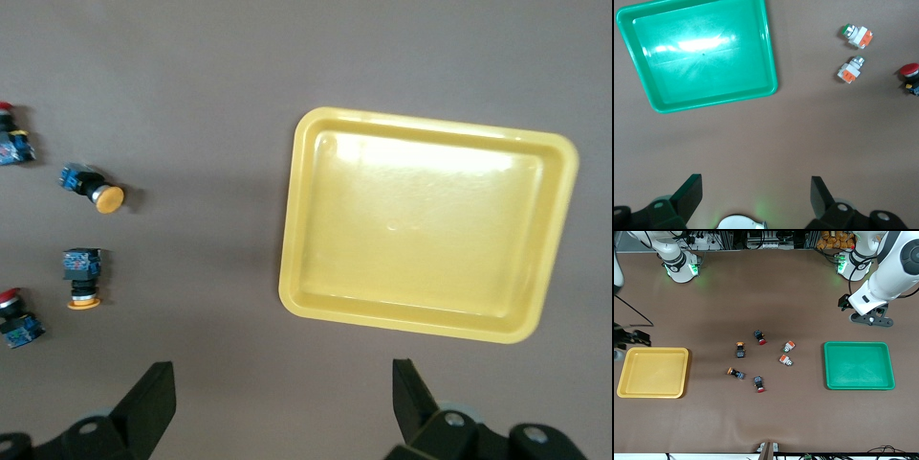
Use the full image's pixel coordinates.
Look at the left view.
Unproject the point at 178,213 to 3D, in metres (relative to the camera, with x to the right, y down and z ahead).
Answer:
(-0.174, -0.023, 0.496)

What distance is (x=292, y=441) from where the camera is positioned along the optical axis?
0.546m

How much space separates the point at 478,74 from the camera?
0.438 m

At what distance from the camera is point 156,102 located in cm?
47.0

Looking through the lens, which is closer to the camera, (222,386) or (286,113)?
(286,113)

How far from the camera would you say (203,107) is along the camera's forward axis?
0.467 m

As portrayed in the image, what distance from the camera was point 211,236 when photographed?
19.62 inches

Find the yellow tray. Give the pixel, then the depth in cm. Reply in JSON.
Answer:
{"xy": [427, 222], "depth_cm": 47.5}

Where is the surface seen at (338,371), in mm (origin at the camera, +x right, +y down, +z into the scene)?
(42, 197, 521)

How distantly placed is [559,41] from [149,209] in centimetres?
54.5

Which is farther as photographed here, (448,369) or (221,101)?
(448,369)

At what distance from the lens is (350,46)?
17.40 inches

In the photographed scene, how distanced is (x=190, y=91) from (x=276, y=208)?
183mm

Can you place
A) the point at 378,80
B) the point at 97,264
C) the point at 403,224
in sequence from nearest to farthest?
the point at 378,80 → the point at 403,224 → the point at 97,264

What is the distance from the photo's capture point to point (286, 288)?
480 mm

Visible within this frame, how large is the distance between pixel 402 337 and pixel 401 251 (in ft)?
0.397

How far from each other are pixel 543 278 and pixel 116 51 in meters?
0.605

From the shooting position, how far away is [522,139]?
1.401 ft
